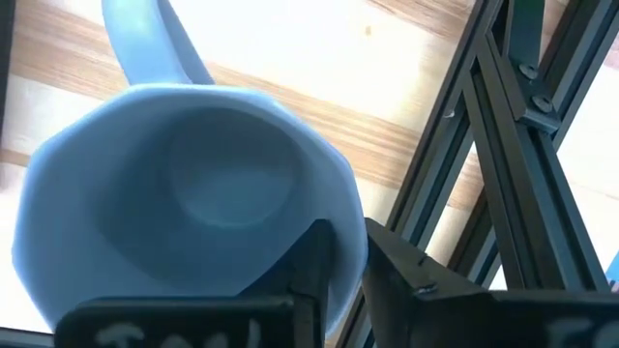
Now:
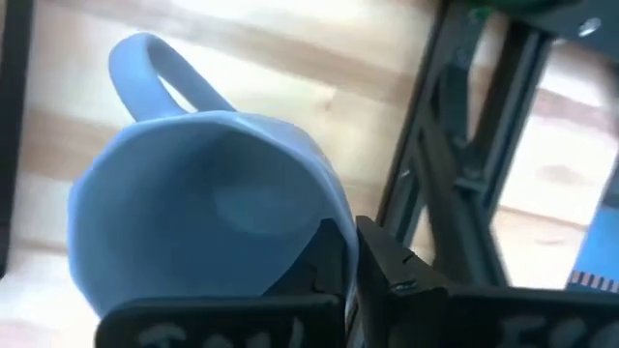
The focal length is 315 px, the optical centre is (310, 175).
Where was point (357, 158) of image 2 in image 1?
[394, 95]
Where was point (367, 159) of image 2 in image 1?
[405, 98]
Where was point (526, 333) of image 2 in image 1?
on the gripper
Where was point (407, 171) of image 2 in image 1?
[452, 113]
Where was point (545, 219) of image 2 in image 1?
[596, 191]
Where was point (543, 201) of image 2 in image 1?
[596, 170]
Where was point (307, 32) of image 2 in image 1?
out of view
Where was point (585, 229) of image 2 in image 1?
out of view
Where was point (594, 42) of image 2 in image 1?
out of view
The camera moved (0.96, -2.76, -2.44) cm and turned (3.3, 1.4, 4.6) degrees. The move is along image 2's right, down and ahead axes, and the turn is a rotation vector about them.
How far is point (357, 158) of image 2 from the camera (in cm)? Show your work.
Match in image 1: (394, 95)
Lens distortion: small
With the camera's turn undone = (394, 95) rotated by (-3.3, -1.4, -4.6) degrees = (379, 108)
Parallax in y = 108 - 158 = -50 px
Pixels from centre = 108 - 175 = -67 px
Depth = (focal length × move down - pixels from centre × move ahead) / parallax = (315 × (-2.76) - (-67) × (-2.44)) / (-50) = (-869.4 - 163.48) / (-50) = -1032.88 / (-50) = 20.7 cm
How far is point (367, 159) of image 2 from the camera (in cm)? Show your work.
Match in image 1: (405, 98)
Lens distortion: small
With the camera's turn undone = (405, 98) rotated by (-3.3, -1.4, -4.6) degrees = (390, 111)
Parallax in y = 111 - 159 = -48 px
Pixels from centre = 111 - 175 = -64 px
Depth = (focal length × move down - pixels from centre × move ahead) / parallax = (315 × (-2.76) - (-64) × (-2.44)) / (-48) = (-869.4 - 156.16) / (-48) = -1025.56 / (-48) = 21.4 cm
